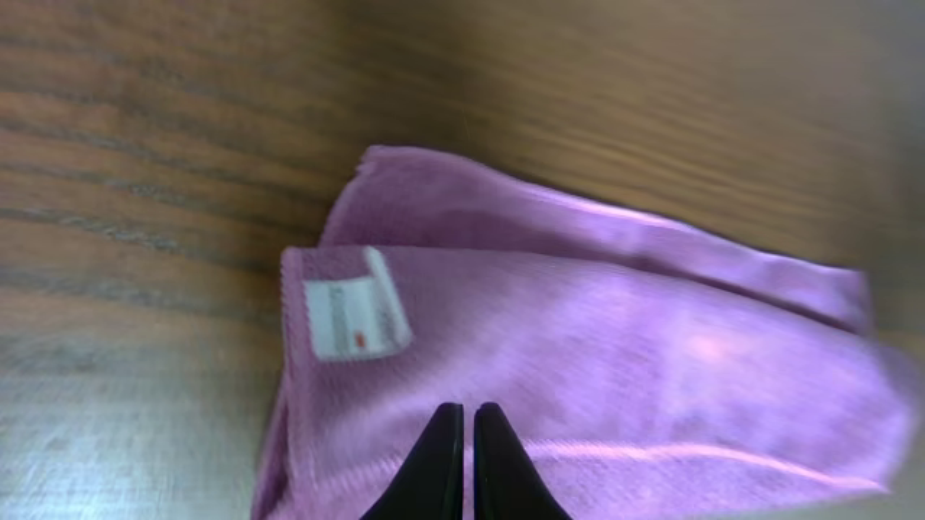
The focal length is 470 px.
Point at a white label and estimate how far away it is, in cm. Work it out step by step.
Location: (357, 319)
Opposite edges: (309, 326), (397, 295)
Size in pixels = sqrt((397 - 309)^2 + (326 - 295)^2) = 93 px
Physical size ≈ 2.6 cm
Distance = focal length * physical size / size in pixels = 470 * 2.6 / 93 = 13.1 cm
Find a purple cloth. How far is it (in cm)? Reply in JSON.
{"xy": [685, 370], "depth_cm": 19.1}
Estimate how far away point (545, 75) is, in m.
0.182
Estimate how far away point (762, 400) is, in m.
0.211
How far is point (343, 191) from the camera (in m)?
0.149
